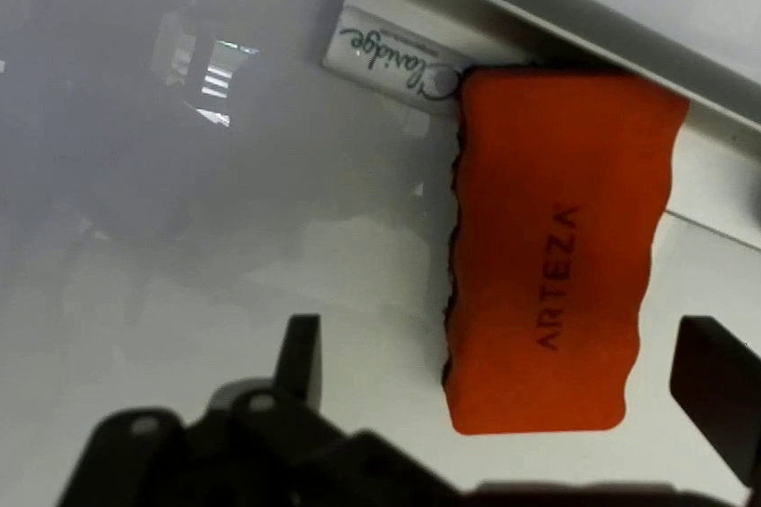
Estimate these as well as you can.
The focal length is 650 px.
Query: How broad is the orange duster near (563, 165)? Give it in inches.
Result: 2.2 inches.
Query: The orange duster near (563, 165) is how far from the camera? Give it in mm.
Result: 168 millimetres.
